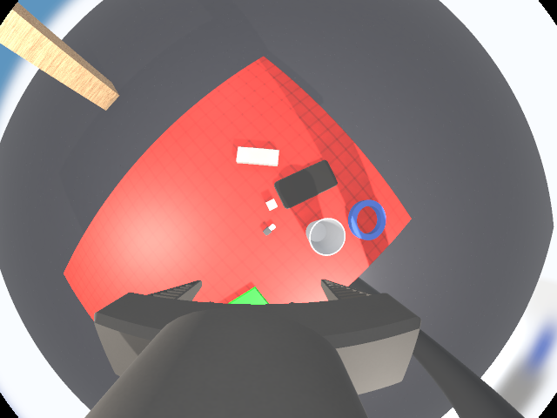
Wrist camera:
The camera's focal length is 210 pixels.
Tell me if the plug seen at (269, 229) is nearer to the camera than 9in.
No
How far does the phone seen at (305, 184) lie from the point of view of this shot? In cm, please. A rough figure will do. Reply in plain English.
The camera sees the phone seen at (305, 184) at a depth of 52cm.
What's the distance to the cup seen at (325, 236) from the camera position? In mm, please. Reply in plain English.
The estimated depth of the cup seen at (325, 236) from the camera is 524mm.
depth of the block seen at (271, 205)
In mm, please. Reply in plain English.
The z-distance from the camera to the block seen at (271, 205) is 505mm.
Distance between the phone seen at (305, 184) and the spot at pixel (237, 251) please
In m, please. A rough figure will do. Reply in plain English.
The vector from the phone seen at (305, 184) to the spot at pixel (237, 251) has a length of 0.25m.
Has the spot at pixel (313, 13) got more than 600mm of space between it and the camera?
Yes
